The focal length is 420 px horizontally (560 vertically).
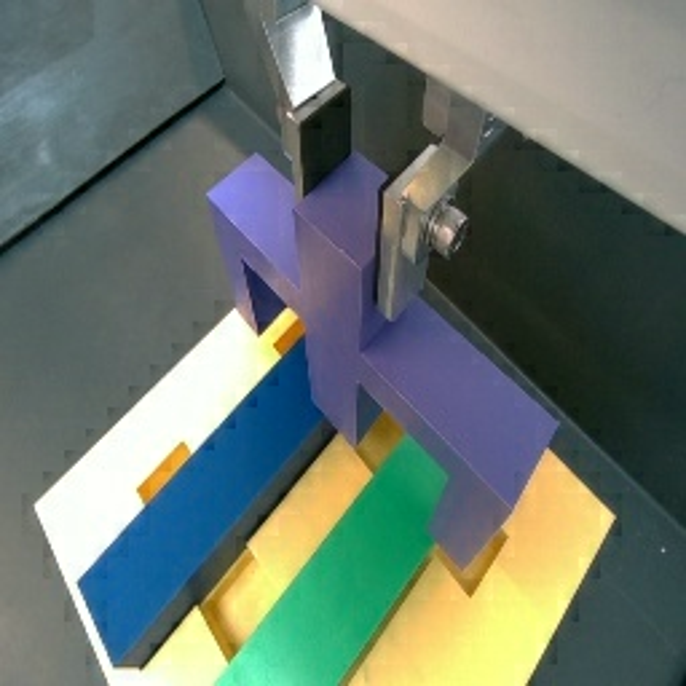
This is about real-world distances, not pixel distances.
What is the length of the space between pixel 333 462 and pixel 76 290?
0.895ft

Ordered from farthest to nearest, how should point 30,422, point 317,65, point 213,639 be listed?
1. point 30,422
2. point 213,639
3. point 317,65

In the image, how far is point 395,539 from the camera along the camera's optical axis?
0.651ft

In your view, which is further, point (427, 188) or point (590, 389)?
point (590, 389)

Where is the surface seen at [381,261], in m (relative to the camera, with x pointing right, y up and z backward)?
(0.014, 0.019, -0.128)

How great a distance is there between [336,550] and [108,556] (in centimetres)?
11.0

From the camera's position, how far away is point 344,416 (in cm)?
20.2

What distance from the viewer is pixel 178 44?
0.440m

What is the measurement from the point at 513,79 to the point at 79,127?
1.489ft

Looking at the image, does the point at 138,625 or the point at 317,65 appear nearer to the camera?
the point at 317,65

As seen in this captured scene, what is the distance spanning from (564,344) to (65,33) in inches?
18.99

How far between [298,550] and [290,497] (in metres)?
0.022

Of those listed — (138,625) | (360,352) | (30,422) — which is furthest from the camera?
(30,422)

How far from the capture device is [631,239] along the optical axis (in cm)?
22.4

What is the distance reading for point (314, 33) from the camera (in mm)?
130

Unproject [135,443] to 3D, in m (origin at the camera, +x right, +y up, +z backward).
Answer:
(-0.120, -0.046, -0.250)

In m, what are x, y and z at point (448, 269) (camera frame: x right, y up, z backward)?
(0.091, 0.044, -0.334)

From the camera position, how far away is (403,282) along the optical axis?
134 mm

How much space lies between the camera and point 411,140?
303 mm

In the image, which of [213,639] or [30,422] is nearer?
[213,639]

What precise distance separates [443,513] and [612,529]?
0.568 feet

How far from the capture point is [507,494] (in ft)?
0.437

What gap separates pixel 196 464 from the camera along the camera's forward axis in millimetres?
215
